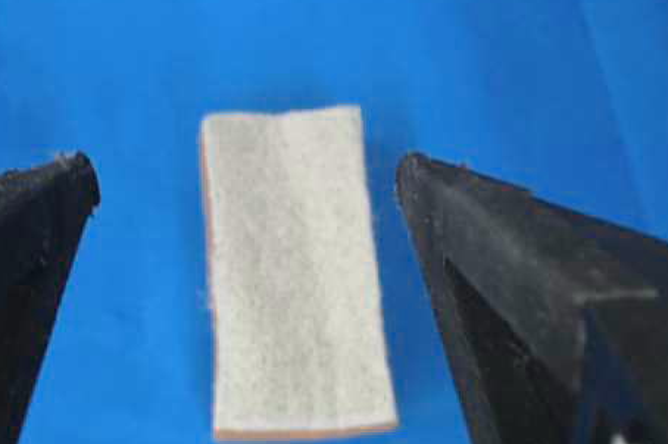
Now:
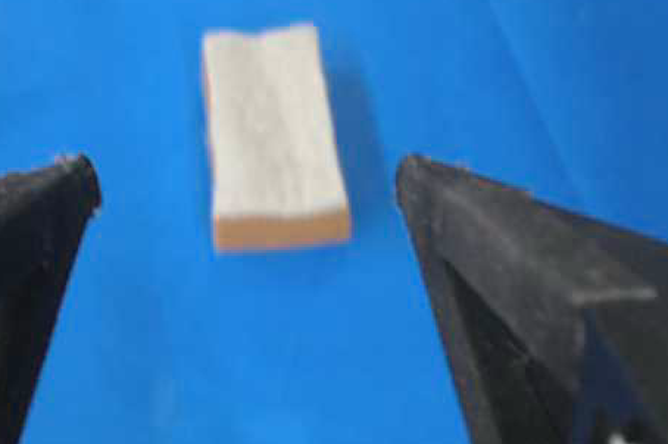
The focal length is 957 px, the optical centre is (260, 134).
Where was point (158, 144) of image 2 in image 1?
[134, 284]
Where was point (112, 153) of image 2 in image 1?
[73, 296]
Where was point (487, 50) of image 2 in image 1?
[578, 145]
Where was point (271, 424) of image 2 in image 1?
out of view
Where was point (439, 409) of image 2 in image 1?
out of view
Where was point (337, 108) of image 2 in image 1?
[374, 234]
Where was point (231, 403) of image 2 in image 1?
out of view
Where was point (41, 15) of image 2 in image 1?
out of view
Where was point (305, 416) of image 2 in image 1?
out of view
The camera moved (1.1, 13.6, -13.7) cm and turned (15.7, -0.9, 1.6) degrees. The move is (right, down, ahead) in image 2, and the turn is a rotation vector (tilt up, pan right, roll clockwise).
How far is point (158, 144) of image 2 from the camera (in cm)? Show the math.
In image 1: (134, 284)
Lens distortion: small
Corrected for the turn = (134, 284) rotated by (-15.7, 0.9, -1.6) degrees = (148, 575)
Parallax in y = 575 − 144 = 431 px
Pixels from centre = 575 − 134 = 441 px
Depth = (focal length × move down − pixels from centre × move ahead) / parallax = (957 × 13.6 − 441 × (-13.7)) / 431 = (13015.2 − (-6041.7)) / 431 = 19056.9 / 431 = 44.2 cm
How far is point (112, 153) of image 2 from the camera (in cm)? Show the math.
In image 1: (73, 296)
Lens distortion: small
Corrected for the turn = (73, 296) rotated by (-15.7, 0.9, -1.6) degrees = (81, 591)
Parallax in y = 591 − 153 = 438 px
Pixels from centre = 591 − 134 = 457 px
Depth = (focal length × move down − pixels from centre × move ahead) / parallax = (957 × 13.6 − 457 × (-13.7)) / 438 = (13015.2 − (-6260.9)) / 438 = 19276.1 / 438 = 44.0 cm
